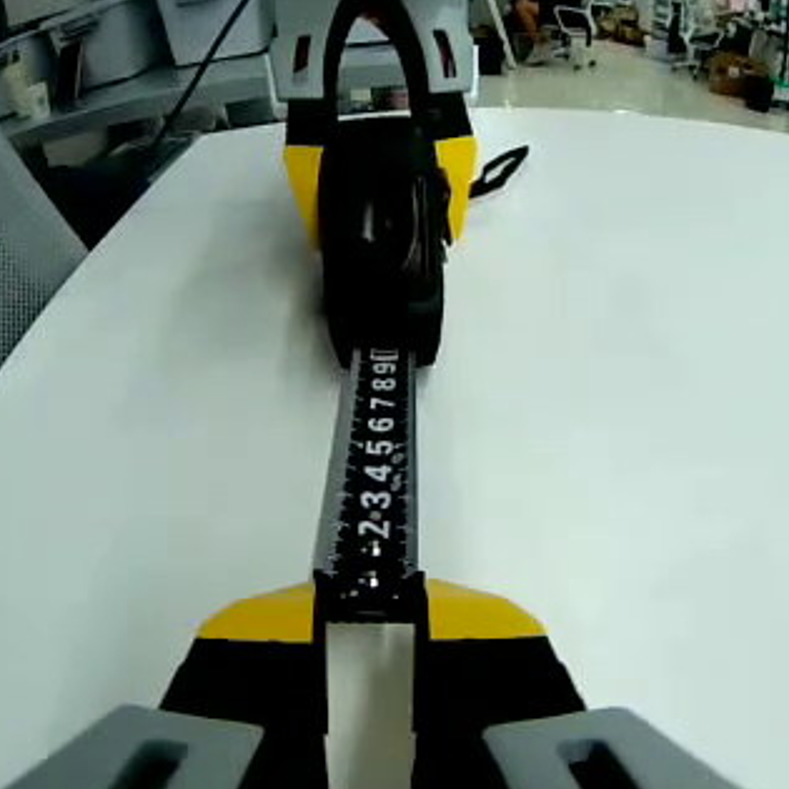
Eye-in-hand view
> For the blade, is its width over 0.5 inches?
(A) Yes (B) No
(A) Yes
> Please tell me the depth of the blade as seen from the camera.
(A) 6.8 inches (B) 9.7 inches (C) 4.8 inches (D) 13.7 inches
(C) 4.8 inches
